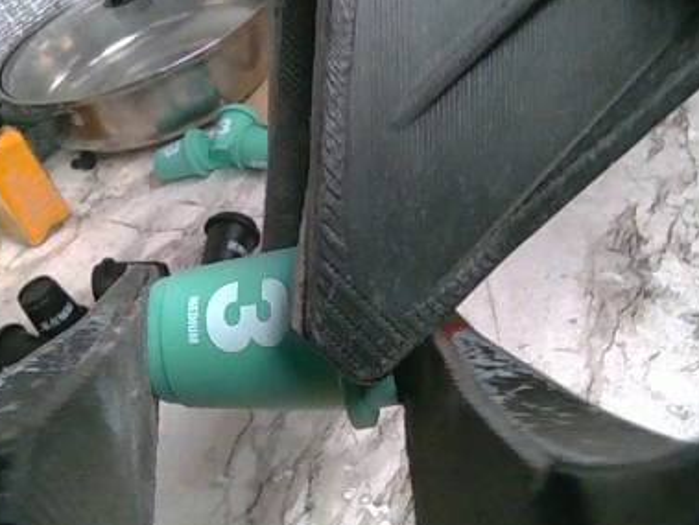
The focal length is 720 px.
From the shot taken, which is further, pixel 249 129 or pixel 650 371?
pixel 249 129

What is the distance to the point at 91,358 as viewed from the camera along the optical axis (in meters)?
0.096

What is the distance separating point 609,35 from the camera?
0.344 feet

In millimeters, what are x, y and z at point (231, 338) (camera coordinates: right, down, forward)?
(-20, 13, 123)

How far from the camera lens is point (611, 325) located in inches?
14.15

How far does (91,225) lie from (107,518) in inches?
19.03

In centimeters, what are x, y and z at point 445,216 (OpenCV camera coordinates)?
(1.4, -0.7, 10.5)

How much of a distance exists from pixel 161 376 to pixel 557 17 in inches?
3.24

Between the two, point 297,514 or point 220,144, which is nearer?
point 297,514

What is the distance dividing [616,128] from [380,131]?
0.033 m

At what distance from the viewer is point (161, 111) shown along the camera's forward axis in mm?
555

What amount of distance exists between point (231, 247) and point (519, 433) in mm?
373

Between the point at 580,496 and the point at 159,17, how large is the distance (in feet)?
2.278

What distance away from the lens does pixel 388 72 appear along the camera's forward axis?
101 mm

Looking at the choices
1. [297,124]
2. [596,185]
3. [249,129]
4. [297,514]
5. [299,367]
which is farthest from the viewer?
[249,129]

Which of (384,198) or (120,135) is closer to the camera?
(384,198)

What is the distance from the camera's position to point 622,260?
0.386m

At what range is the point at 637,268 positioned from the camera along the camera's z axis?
1.247ft

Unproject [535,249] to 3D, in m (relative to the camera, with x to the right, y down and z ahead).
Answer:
(0.102, -0.008, 0.406)

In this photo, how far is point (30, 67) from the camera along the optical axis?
631 mm

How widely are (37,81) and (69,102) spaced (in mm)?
129

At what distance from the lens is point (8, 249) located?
1.779 ft

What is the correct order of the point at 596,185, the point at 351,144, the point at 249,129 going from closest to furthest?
1. the point at 351,144
2. the point at 596,185
3. the point at 249,129
